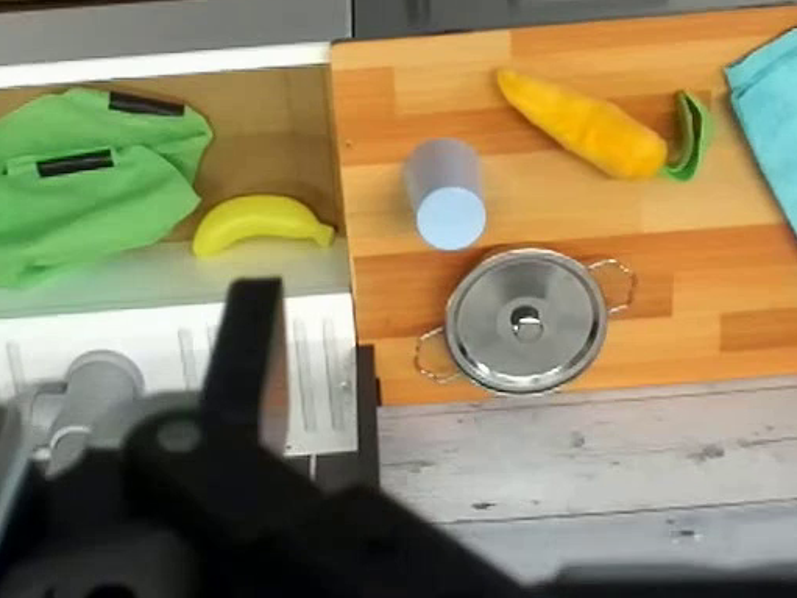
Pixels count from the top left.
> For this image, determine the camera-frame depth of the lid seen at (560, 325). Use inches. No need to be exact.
28
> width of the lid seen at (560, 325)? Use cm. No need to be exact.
9
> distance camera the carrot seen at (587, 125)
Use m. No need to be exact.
0.66
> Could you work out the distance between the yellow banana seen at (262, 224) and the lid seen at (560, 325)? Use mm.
227
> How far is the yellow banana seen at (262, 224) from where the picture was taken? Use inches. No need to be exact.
32
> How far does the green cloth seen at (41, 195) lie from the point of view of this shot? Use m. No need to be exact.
0.77
